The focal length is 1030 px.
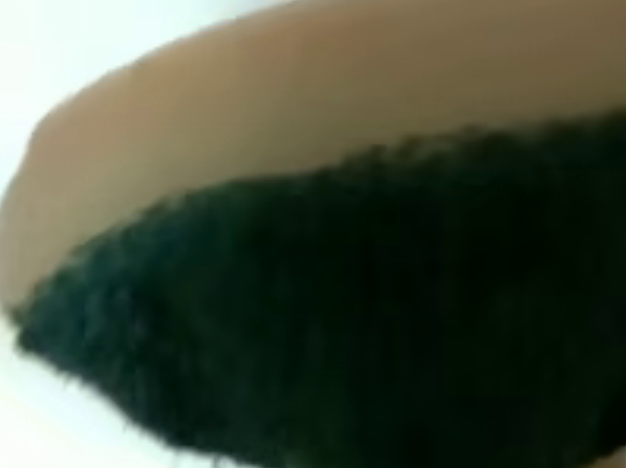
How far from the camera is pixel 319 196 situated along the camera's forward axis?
0.07 m

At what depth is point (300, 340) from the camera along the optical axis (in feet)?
0.23

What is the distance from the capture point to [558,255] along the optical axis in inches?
2.64

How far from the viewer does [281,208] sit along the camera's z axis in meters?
0.07

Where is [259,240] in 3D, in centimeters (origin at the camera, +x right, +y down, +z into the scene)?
(-0.3, 0.0, 6.7)

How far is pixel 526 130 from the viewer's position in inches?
2.60

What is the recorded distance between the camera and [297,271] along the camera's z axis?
6.7 centimetres

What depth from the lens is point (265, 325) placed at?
70mm

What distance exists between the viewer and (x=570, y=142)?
6.6 cm

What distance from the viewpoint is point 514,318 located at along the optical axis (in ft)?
0.23
